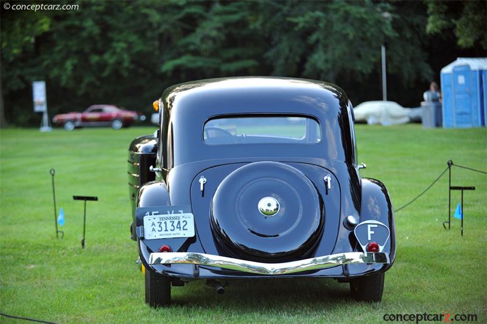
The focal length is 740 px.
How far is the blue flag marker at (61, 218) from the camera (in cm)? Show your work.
Opposite edges: (61, 207), (61, 226)
True span across the line of sight ≈ 24.0 cm
Apparent span = 226 − 207 = 19 px
Depth = focal length × true span / apparent span = 740 × 24.0 / 19 = 934.7 cm
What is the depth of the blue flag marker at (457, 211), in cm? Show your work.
Opposite edges: (460, 203), (456, 218)
True span across the line of sight ≈ 18.7 cm
Apparent span = √((460 − 456)² + (218 − 203)²) = 16 px
Depth = focal length × true span / apparent span = 740 × 18.7 / 16 = 864.9 cm
